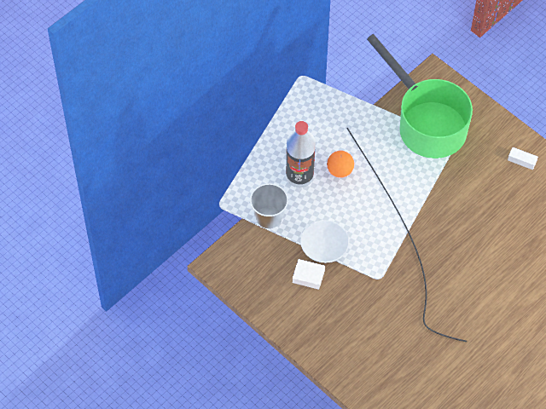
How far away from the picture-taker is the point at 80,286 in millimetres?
4453

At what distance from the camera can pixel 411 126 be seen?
3754mm

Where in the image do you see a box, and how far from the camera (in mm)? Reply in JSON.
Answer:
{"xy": [308, 273], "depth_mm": 3633}

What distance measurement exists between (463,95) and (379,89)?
3.284 ft

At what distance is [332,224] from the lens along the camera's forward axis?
3.701 metres

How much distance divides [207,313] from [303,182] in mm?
787

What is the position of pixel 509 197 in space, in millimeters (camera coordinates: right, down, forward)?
(565, -17, 3768)

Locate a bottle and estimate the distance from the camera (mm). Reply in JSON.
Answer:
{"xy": [300, 156], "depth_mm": 3656}

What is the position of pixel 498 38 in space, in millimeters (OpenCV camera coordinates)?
(700, -515, 4904)

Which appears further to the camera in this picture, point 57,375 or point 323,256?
point 57,375

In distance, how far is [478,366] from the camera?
11.619 feet

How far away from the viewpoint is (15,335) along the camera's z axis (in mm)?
4375

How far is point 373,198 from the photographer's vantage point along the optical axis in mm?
3762

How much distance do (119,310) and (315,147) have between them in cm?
100.1

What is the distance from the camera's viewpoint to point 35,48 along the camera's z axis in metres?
4.876

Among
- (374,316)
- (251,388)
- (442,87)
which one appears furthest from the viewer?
(251,388)

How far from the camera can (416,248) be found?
3696 millimetres

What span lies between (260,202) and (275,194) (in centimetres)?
4.4
